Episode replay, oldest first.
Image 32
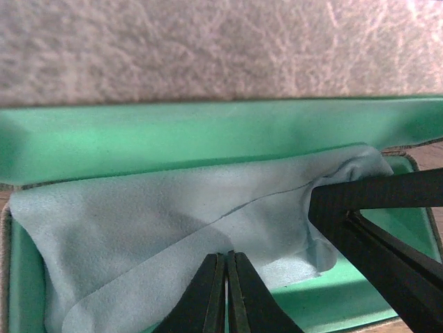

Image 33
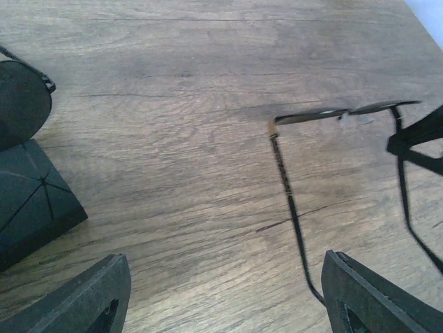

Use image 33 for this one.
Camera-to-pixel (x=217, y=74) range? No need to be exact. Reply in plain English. Pixel (x=217, y=74) sits about 11 inches away.
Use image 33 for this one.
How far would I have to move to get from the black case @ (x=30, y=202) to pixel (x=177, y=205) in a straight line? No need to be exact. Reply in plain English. Looks like 4 inches.
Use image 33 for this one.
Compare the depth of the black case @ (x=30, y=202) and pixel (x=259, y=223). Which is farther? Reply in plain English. My answer is pixel (x=259, y=223).
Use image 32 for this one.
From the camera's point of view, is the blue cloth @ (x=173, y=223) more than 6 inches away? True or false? False
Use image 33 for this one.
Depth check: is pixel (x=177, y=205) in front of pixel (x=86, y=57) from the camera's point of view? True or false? True
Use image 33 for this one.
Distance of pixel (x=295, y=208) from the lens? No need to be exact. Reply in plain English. 9 inches, roughly.
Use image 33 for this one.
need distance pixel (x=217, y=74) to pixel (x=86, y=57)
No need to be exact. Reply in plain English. 5 inches
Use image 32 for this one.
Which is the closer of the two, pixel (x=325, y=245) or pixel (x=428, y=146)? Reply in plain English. The closer one is pixel (x=325, y=245).
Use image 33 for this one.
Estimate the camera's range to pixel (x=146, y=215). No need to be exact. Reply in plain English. Roughly 8 inches from the viewpoint.
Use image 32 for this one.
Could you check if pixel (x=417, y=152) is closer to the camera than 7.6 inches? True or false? True
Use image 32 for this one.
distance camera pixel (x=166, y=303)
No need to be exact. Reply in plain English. About 3 inches from the camera.
